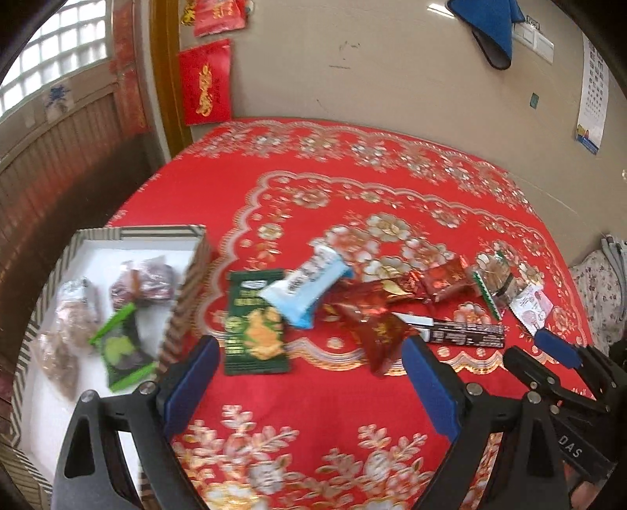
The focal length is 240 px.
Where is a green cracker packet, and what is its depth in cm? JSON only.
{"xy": [253, 325], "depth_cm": 18.6}
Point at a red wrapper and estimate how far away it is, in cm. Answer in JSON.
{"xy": [214, 78], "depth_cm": 45.8}
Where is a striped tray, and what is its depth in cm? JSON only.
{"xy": [183, 245], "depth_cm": 23.1}
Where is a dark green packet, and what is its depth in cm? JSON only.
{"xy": [129, 365], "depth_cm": 14.2}
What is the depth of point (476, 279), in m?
0.214
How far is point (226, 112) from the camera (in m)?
0.526
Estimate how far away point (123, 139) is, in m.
0.409
